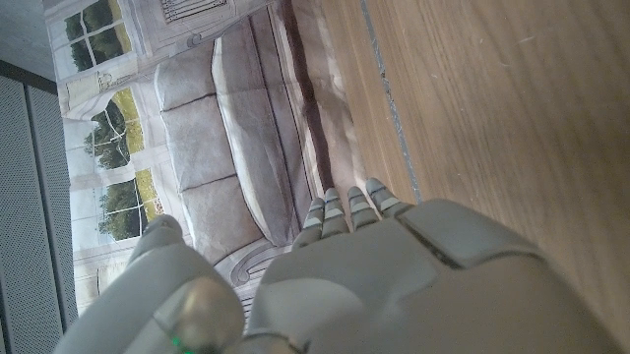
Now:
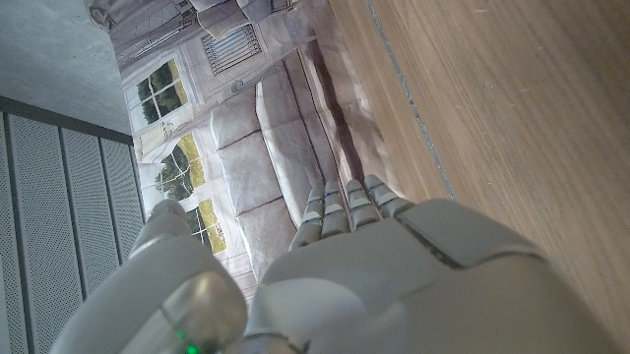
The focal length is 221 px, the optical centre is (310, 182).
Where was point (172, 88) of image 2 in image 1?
[112, 31]
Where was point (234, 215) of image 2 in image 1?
[178, 191]
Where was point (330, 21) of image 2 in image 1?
out of view
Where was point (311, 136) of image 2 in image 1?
[275, 109]
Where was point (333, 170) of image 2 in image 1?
[296, 150]
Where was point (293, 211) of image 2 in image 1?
[247, 192]
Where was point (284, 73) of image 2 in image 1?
[250, 31]
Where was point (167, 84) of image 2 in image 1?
[106, 24]
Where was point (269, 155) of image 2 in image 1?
[223, 125]
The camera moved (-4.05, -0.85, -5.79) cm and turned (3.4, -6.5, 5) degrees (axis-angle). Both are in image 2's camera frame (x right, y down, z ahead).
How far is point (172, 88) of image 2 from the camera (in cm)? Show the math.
Match in image 1: (112, 31)
Lens distortion: small, but non-square pixels can throw off triangulation
Depth ≈ 79.3 cm
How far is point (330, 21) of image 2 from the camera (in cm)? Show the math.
Match in image 1: out of view, so can't triangulate
Depth ≈ 68.4 cm
